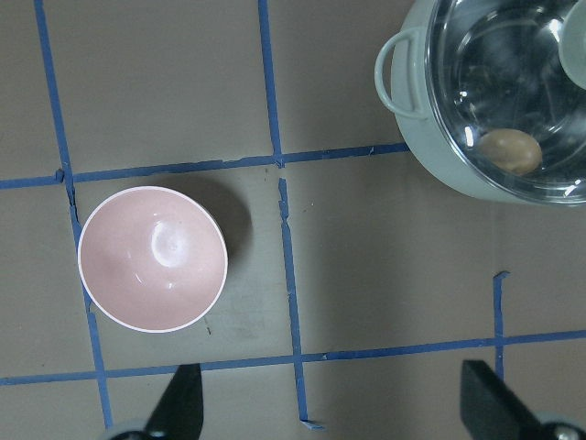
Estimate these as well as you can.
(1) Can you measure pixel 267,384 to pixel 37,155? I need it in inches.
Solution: approx. 14.7 in
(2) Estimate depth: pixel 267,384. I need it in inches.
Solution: approx. 20.1 in
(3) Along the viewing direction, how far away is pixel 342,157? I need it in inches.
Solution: approx. 18.5 in
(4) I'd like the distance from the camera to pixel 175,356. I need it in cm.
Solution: approx. 50.7 cm
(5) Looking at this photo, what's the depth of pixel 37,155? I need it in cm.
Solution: approx. 47.3 cm
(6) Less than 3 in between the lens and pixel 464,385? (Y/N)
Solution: N
